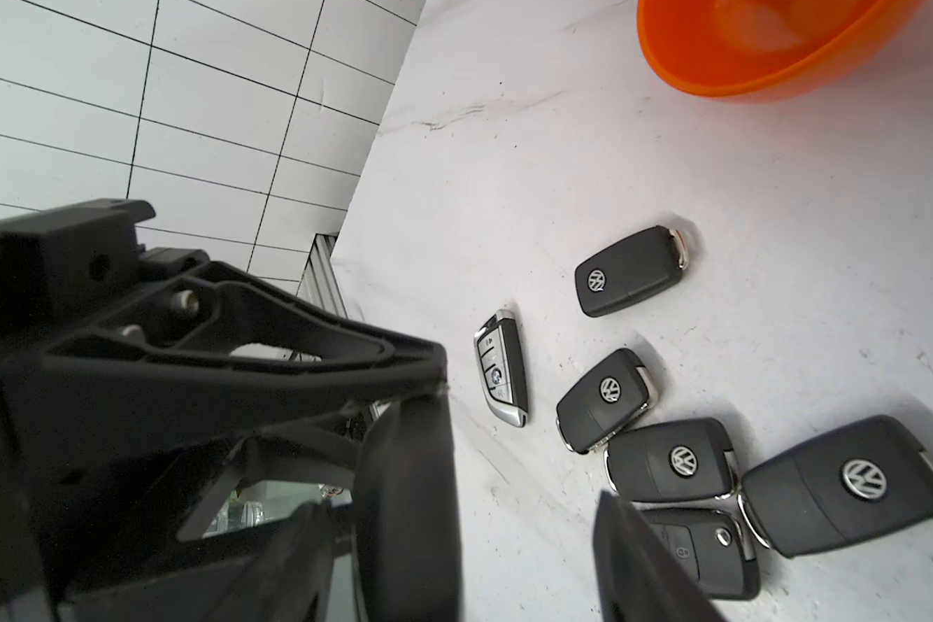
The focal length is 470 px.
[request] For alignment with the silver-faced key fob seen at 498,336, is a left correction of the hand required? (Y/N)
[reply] N
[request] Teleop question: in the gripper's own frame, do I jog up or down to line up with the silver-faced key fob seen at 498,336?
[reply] down
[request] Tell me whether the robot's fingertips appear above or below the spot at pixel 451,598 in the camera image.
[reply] above
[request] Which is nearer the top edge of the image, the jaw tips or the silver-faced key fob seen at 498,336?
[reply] the silver-faced key fob seen at 498,336
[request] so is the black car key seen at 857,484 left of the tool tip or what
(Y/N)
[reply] N
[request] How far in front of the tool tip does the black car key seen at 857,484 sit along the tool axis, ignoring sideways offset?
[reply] 57 mm
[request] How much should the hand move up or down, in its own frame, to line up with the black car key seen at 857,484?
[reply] down: 57 mm
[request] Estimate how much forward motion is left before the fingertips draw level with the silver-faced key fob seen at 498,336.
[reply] 225 mm
